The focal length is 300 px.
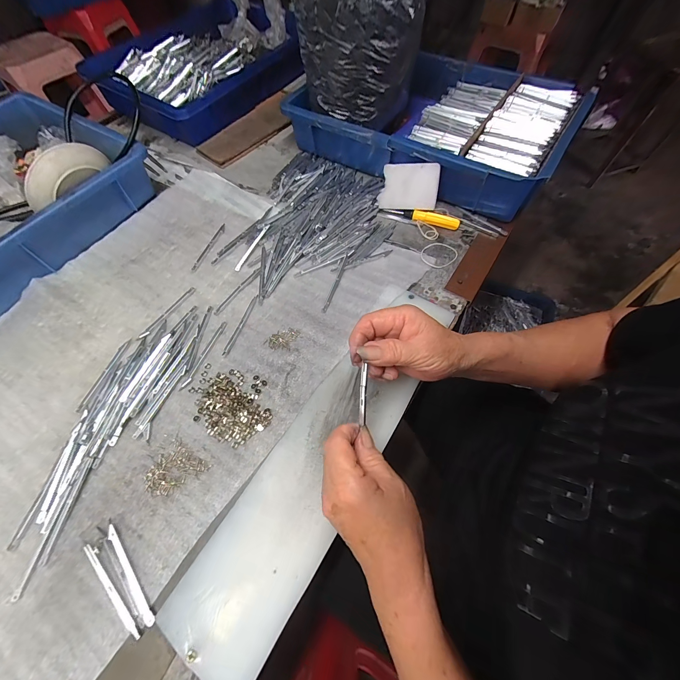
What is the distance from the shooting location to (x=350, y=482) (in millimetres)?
210

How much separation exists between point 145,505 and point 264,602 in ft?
0.47

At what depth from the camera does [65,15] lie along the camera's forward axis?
1.19 m

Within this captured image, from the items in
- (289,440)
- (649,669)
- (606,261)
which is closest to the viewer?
(649,669)

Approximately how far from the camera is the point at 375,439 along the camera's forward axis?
0.31m

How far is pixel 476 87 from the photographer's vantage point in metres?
0.52

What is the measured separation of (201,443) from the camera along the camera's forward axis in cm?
31.8

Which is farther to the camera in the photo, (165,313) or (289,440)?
(165,313)

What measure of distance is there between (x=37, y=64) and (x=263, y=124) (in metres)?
1.14

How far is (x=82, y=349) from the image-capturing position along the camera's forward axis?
0.37 m

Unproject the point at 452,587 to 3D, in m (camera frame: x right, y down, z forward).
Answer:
(0.103, 0.227, 0.279)

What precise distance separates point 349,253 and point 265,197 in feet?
0.63

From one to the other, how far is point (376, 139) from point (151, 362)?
1.395ft

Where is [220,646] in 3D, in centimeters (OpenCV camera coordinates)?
(-9.2, 23.8, 23.6)

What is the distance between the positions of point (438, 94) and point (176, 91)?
46.9 cm

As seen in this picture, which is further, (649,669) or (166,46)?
(166,46)

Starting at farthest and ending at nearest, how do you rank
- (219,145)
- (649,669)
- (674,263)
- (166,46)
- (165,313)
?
(674,263)
(166,46)
(219,145)
(165,313)
(649,669)

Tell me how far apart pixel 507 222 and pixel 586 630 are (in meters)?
0.45

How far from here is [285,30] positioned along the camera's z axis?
0.59 meters

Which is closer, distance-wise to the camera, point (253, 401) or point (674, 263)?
point (253, 401)

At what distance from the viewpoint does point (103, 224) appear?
0.44m

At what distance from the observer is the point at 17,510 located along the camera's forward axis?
28.9 centimetres

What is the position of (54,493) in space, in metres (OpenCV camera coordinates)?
(-0.273, 0.147, 0.291)
